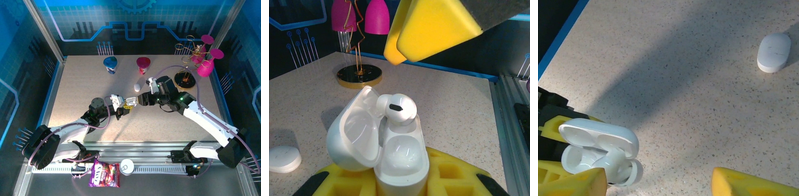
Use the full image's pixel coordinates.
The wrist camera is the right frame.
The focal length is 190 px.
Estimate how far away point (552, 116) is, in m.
0.162
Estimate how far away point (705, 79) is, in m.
0.341
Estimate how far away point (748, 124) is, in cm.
28.7
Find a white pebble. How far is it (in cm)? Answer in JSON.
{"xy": [774, 52], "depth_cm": 27.6}
